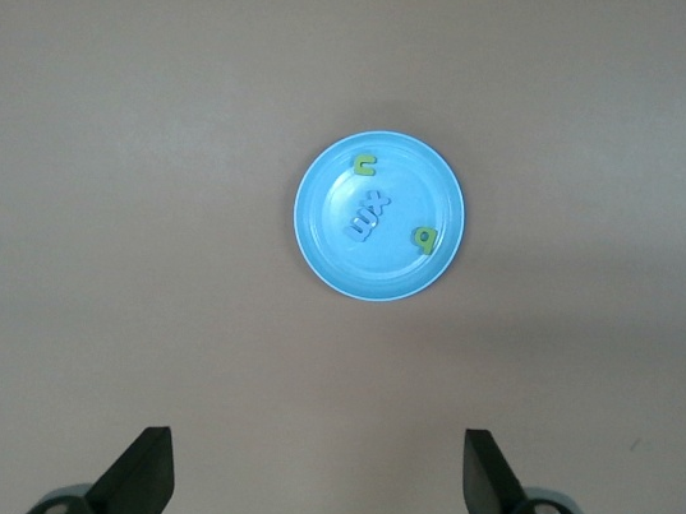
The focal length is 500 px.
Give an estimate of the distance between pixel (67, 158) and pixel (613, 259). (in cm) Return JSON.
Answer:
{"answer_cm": 68.4}
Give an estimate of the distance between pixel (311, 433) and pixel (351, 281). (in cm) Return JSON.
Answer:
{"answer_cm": 21.3}
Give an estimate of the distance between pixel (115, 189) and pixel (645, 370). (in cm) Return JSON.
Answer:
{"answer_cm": 70.3}
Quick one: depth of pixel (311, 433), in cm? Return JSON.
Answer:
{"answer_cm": 64.4}
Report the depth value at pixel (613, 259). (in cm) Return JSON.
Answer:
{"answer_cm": 60.0}
